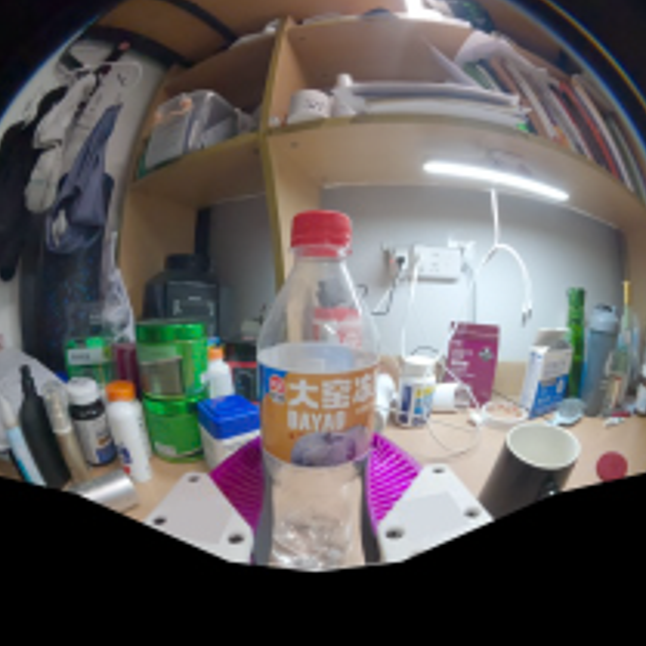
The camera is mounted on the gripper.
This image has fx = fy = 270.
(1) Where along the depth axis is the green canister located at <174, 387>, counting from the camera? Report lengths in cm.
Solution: 27.3 centimeters
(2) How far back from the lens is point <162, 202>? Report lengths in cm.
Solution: 56.7 centimeters
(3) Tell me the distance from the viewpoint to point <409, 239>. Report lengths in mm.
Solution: 656 millimeters
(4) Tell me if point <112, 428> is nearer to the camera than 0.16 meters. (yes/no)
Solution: no
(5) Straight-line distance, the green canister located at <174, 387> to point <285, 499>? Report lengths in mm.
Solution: 232 millimeters
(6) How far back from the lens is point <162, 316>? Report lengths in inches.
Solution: 18.1 inches
